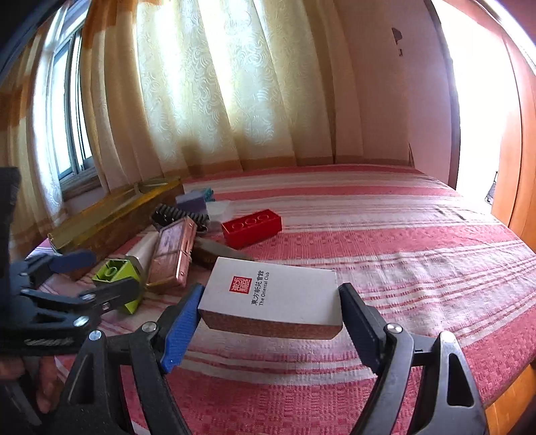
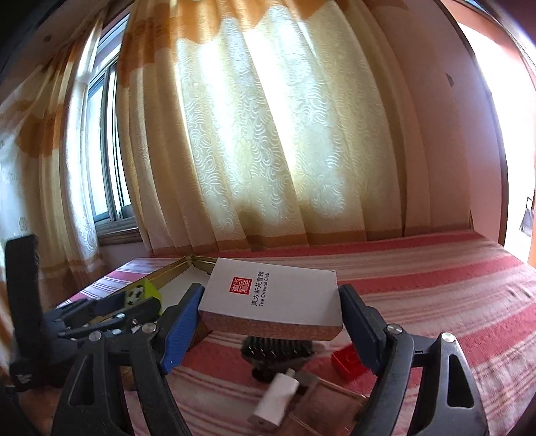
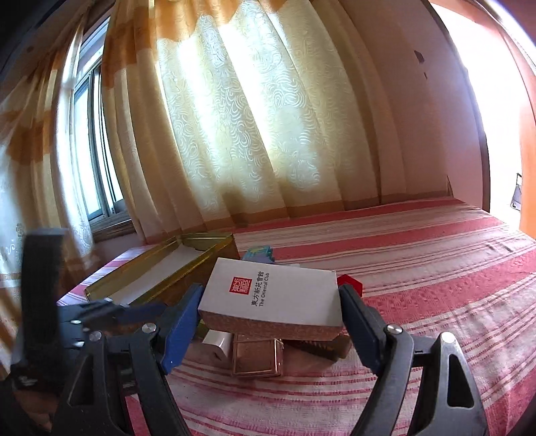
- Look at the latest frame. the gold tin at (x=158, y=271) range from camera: 393mm
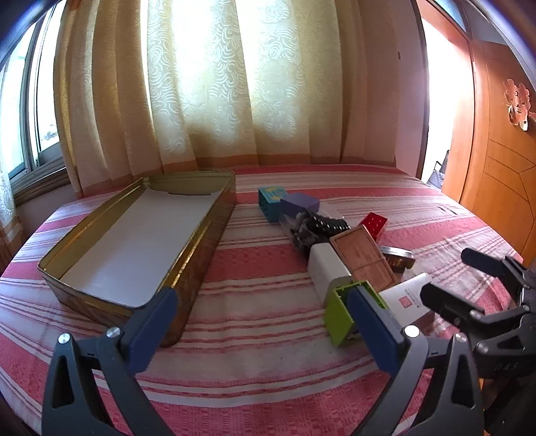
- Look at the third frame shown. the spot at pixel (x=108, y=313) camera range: 141mm
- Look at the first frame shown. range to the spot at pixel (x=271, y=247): 220mm
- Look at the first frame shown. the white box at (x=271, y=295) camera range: 106mm
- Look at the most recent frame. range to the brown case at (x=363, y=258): 175mm
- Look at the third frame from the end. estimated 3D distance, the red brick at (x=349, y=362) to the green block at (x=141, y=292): 215mm
